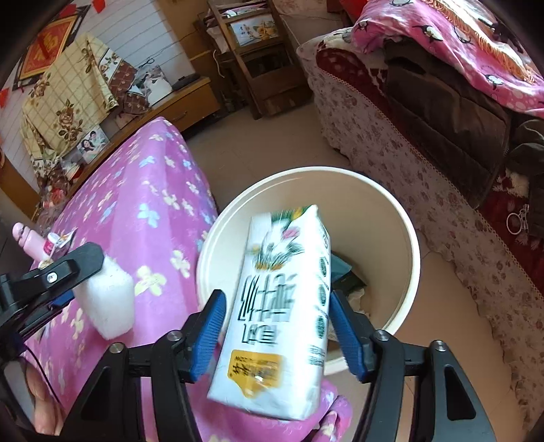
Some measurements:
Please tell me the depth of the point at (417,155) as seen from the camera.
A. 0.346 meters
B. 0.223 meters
A.
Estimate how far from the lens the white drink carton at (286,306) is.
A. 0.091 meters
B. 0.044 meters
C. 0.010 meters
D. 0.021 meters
A.
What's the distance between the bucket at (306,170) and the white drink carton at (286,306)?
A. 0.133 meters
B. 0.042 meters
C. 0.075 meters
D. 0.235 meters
D.
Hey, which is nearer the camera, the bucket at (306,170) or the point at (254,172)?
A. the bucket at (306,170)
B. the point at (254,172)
A.
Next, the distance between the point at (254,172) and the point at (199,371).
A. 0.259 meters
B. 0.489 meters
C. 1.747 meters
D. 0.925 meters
D.
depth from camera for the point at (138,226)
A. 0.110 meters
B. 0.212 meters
B.
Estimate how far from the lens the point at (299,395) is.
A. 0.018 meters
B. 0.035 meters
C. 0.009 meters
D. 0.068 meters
D.
